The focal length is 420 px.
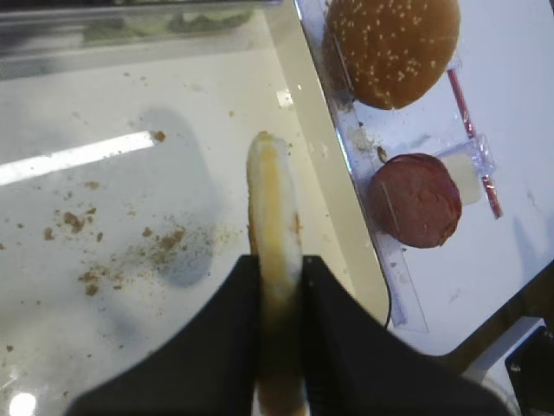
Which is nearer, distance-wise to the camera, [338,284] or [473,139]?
[338,284]

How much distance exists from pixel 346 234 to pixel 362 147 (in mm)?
72

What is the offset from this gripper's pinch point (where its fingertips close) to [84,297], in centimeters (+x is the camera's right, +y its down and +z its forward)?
(-9.6, 2.6, 8.9)

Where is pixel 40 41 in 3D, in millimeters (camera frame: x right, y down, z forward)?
(-120, -74, 216)

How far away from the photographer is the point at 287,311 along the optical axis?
0.10 metres

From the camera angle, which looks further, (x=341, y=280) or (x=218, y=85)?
(x=341, y=280)

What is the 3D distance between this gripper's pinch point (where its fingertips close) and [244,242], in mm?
142

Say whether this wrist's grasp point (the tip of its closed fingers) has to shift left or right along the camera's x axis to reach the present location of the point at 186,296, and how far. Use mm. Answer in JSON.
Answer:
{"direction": "left", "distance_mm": 52}

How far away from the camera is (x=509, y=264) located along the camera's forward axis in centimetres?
41.7

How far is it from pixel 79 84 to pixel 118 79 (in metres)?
0.02

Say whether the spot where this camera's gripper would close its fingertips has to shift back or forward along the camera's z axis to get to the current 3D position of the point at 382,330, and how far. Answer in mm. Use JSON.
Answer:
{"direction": "back", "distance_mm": 43}

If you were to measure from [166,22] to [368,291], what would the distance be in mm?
215

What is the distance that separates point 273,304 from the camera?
104 mm

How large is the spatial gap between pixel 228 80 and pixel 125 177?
92mm

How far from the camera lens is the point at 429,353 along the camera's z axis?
1.116ft

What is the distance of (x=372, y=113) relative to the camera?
346 mm

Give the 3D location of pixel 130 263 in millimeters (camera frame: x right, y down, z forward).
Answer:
(-78, 40, 224)

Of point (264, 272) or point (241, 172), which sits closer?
point (264, 272)

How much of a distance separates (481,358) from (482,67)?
294 millimetres

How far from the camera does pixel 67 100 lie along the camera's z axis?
0.22 metres

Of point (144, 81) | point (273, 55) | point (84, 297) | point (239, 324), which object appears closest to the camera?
point (239, 324)

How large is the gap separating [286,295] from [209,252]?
15.0 centimetres

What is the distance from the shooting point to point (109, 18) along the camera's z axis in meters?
0.23

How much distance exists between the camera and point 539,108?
1.608ft

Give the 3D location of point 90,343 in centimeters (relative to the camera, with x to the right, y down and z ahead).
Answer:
(-9.1, 7.6, 20.8)

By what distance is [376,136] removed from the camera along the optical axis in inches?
13.55

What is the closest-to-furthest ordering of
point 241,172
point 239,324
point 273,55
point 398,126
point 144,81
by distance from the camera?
1. point 239,324
2. point 144,81
3. point 241,172
4. point 273,55
5. point 398,126
